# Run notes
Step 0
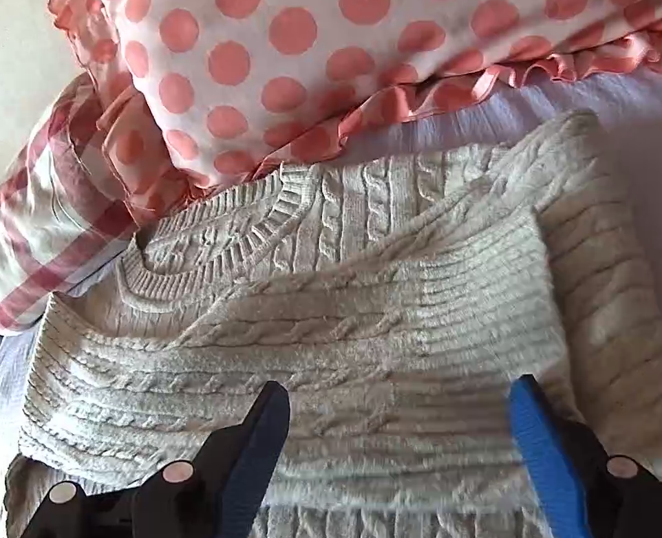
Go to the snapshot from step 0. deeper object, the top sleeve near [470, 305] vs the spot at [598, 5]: spot at [598, 5]
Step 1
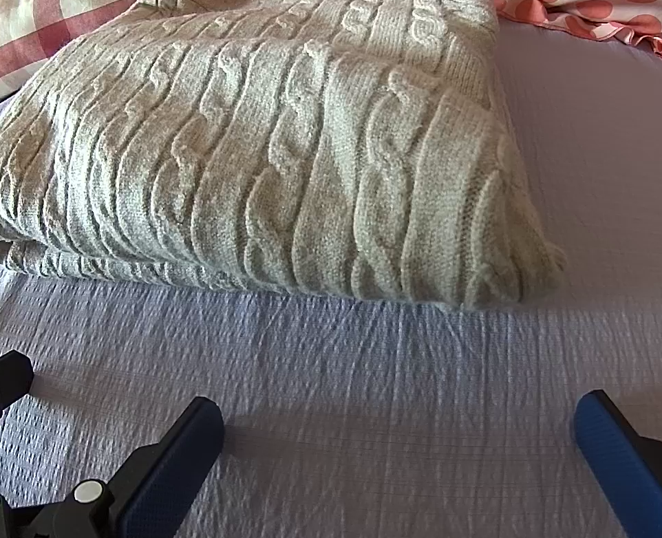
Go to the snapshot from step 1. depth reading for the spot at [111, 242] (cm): 11.5
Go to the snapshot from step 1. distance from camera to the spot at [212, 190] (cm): 9.8
